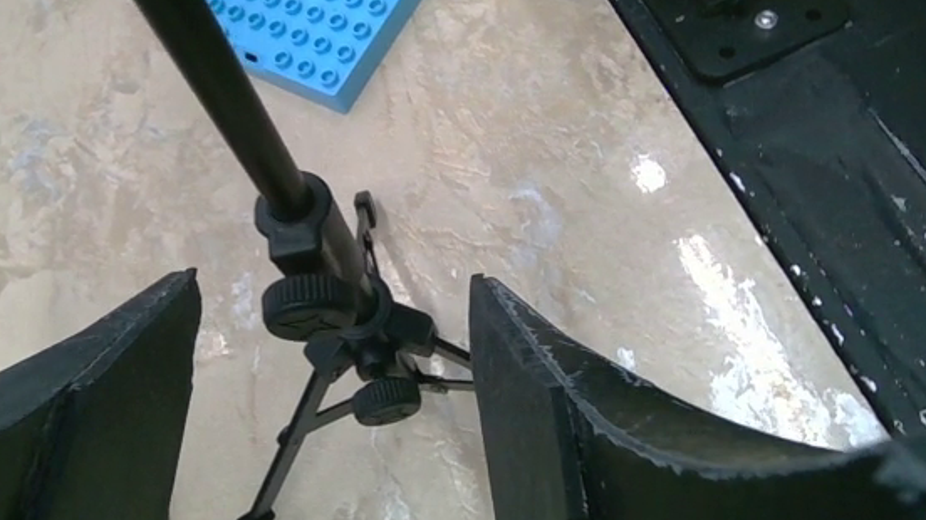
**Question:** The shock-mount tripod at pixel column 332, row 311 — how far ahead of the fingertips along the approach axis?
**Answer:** 0.6 cm

